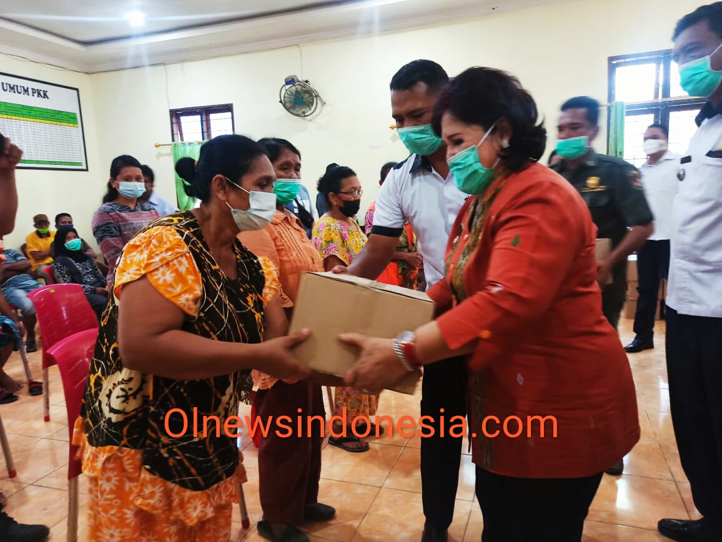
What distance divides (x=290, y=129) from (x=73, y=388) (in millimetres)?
5600

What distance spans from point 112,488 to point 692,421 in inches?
74.7

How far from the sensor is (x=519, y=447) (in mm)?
1146

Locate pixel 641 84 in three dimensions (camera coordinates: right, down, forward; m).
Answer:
(3.13, -2.08, 5.53)

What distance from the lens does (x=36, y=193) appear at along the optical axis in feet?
22.1

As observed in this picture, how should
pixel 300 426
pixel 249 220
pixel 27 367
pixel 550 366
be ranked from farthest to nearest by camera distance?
pixel 27 367, pixel 300 426, pixel 249 220, pixel 550 366

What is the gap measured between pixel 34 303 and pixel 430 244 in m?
2.01

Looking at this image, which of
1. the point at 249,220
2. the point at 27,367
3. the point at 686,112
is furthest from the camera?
the point at 686,112

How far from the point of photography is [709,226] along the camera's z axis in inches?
65.0

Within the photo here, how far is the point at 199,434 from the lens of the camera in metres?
1.20

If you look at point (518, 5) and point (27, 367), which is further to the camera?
point (518, 5)

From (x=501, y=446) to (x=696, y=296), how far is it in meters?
1.03

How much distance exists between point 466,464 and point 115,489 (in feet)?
5.76

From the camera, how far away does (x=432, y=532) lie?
1694mm

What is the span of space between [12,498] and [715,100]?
131 inches

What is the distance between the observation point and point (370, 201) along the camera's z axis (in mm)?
6598

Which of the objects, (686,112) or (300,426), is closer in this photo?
(300,426)

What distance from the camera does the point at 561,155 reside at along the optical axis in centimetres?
224

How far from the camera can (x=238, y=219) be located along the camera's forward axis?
4.28 feet

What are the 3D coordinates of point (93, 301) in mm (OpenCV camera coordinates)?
(-2311, 268, 4285)

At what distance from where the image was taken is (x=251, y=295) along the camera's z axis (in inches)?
53.6

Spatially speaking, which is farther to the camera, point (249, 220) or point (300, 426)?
point (300, 426)

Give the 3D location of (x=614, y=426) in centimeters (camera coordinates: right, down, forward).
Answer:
(58, 36, 114)
